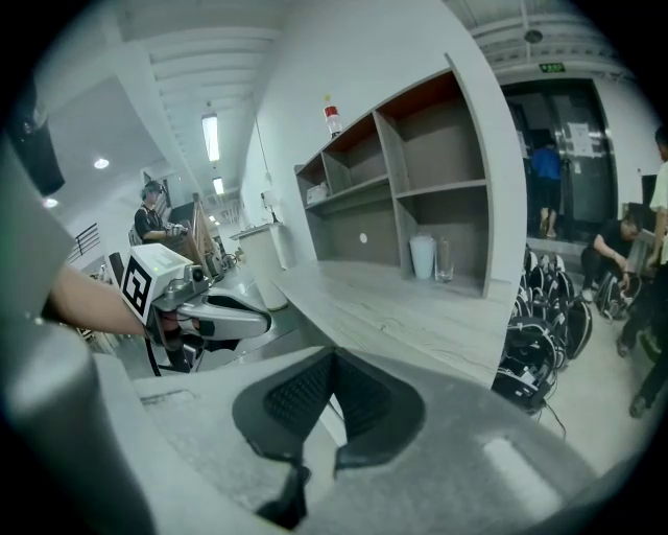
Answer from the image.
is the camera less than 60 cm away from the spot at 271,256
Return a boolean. false
